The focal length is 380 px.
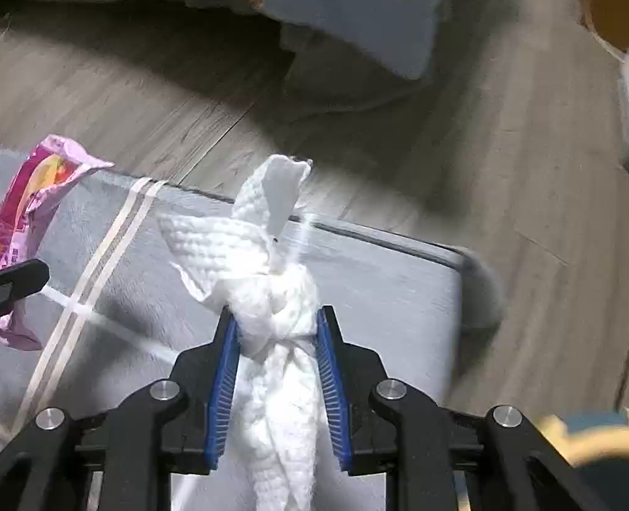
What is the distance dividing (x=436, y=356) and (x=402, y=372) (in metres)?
0.024

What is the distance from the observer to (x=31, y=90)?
0.666m

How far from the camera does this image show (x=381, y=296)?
0.230m

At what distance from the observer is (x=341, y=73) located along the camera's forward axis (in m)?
0.542

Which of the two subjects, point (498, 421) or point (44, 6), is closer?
point (498, 421)

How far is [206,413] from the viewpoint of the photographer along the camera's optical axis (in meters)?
0.073

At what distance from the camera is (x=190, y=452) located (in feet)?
0.207

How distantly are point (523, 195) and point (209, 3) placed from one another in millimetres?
627

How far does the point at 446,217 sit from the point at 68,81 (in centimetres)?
84.1

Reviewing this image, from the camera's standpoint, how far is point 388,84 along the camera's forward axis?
1.854ft

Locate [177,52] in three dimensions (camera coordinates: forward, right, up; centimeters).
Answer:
(69.0, -28.8, 43.4)

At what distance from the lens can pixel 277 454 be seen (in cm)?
10.4

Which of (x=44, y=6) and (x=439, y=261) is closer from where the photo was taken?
(x=439, y=261)

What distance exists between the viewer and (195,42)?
0.704m

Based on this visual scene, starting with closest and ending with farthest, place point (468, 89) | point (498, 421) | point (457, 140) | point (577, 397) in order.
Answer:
point (498, 421) < point (577, 397) < point (457, 140) < point (468, 89)

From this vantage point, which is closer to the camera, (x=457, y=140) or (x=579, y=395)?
(x=579, y=395)

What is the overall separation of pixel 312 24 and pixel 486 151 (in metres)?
0.358

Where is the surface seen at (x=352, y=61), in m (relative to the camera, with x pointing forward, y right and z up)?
(0.522, 0.063, 0.292)

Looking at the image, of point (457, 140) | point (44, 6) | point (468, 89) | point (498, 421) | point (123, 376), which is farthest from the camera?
point (44, 6)

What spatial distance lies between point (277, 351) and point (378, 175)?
47.8cm

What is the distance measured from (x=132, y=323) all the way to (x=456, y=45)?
0.833 meters

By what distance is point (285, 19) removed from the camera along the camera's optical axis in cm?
42.0

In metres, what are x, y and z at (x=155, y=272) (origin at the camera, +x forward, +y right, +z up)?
(0.239, -0.106, -0.012)
